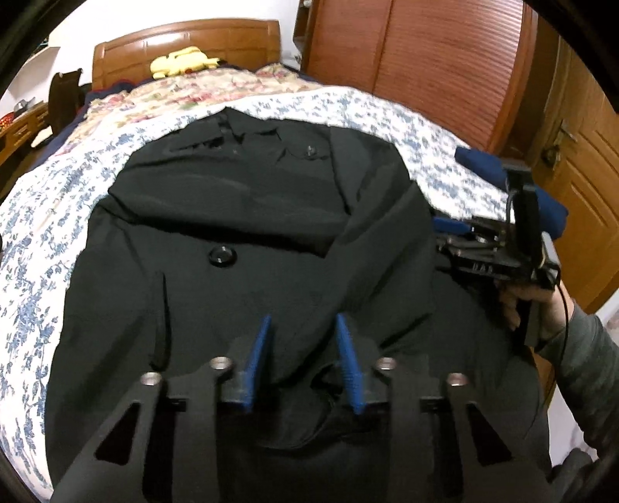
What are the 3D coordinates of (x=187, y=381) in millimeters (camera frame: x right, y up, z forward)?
(-39, -40, 65)

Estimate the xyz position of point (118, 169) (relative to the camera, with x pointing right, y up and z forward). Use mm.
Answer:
(-326, 162, 303)

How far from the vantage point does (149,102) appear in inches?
26.91

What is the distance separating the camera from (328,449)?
0.328 ft

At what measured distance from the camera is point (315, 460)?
94mm

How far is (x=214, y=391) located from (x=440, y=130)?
2.736 ft

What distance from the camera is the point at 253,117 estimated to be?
16.37 inches

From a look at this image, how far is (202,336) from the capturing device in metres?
0.137

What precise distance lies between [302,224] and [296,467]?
0.604 feet

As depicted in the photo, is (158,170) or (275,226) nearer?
(275,226)

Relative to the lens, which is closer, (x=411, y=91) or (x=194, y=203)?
(x=194, y=203)

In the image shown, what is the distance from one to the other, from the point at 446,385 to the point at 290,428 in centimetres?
8.7

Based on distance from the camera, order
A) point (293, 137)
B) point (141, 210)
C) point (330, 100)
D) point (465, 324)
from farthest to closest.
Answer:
point (330, 100) → point (293, 137) → point (141, 210) → point (465, 324)

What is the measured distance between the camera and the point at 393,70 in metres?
0.736

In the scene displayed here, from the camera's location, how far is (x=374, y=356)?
83 mm

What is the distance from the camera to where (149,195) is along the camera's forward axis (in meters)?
0.223

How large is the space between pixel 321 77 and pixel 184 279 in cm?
155.4

